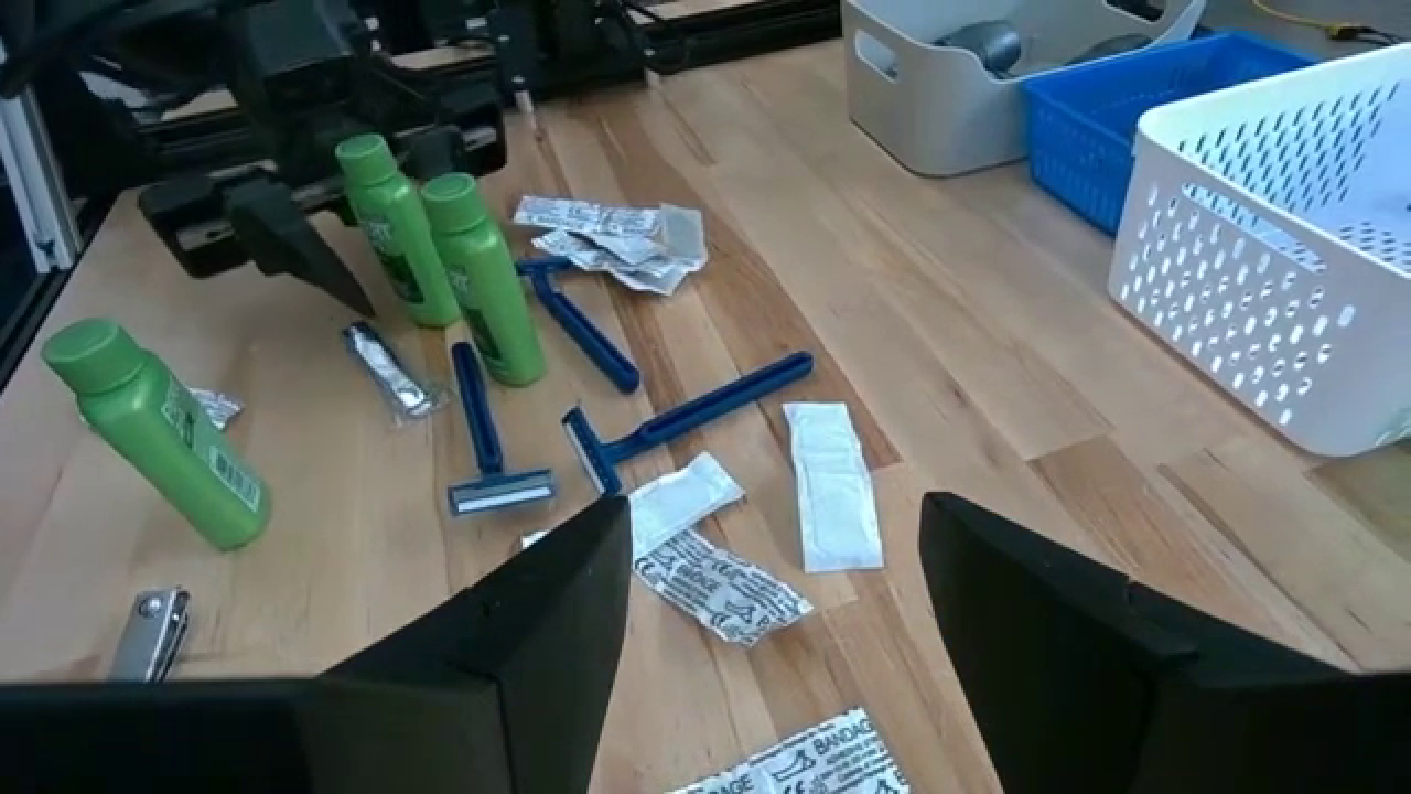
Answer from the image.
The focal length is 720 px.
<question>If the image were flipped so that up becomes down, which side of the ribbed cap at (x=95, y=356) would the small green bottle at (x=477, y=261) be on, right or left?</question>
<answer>Right</answer>
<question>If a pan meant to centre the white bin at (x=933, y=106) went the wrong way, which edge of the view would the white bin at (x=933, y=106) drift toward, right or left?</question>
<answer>Right</answer>
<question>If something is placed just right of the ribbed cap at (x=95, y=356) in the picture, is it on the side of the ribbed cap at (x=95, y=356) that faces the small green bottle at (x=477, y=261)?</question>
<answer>Yes</answer>
